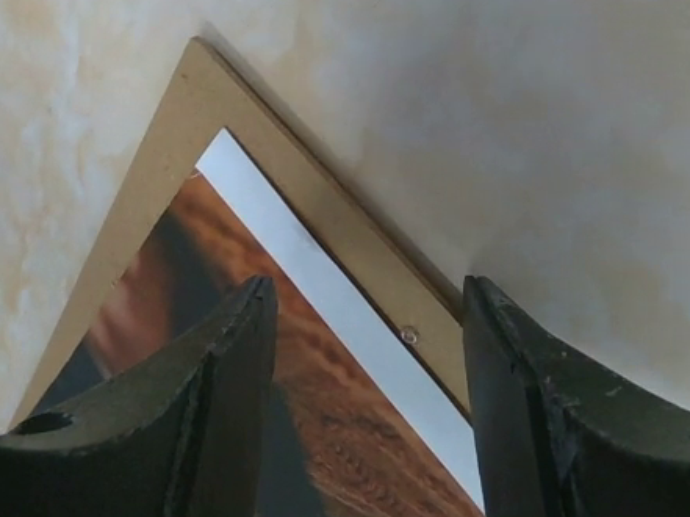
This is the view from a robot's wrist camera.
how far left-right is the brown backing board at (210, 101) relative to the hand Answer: Left by 4.1 centimeters
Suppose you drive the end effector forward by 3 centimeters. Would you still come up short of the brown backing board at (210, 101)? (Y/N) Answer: Y
